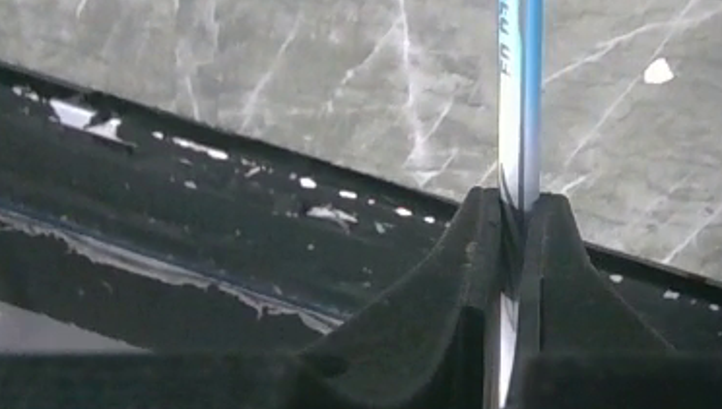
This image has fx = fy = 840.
the spot at pixel <204, 167> vs the spot at pixel <592, 66> closest: spot at pixel <592, 66>
farther of the spot at pixel <74, 320> and the spot at pixel <517, 225>: spot at pixel <74, 320>
the spot at pixel <204, 167> ↔ the spot at pixel <517, 225> distance (mm): 245
lens-to-spot at pixel <131, 285> distance (mm): 398
camera distance difference the spot at pixel <618, 57> vs the spot at pixel <503, 252> (mm): 146
